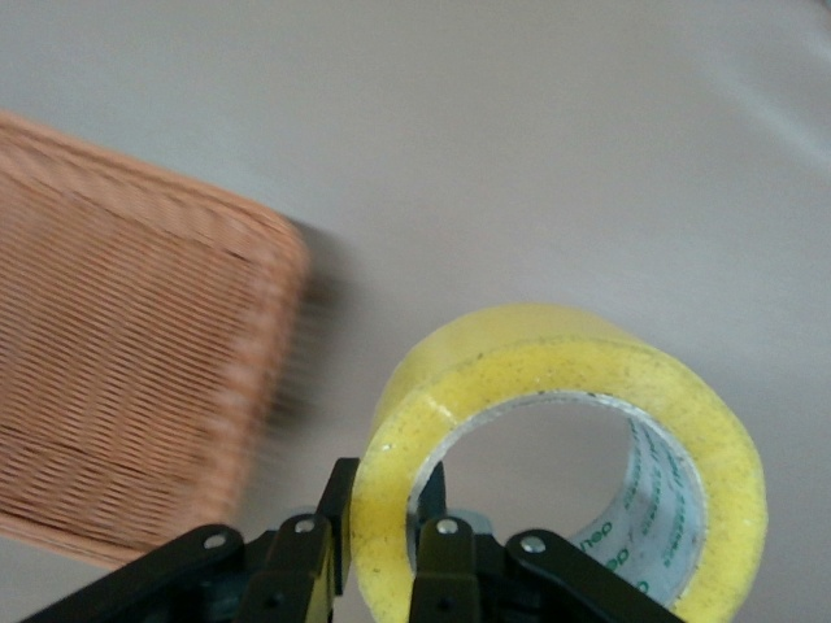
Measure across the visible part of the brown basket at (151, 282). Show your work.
Physical span ≈ 23.9 cm
Edge pixels: (44, 544), (162, 170)
Span in the image = √((162 - 44)² + (544 - 170)²) = 392 px
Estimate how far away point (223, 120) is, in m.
0.351
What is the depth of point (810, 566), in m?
0.399
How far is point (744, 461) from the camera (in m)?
0.124
